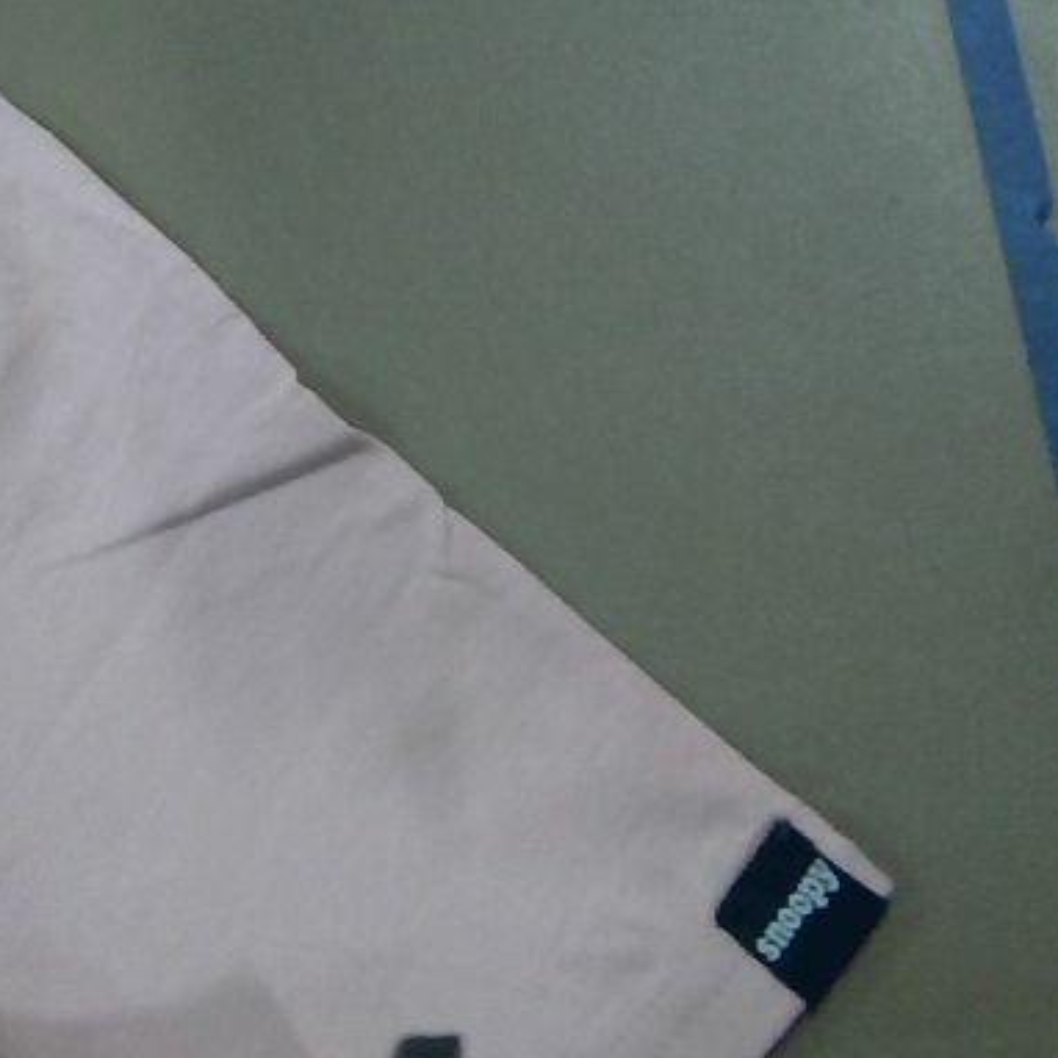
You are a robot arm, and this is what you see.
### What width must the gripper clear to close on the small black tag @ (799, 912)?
2.1 cm

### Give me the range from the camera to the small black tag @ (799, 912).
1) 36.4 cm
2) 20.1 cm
2

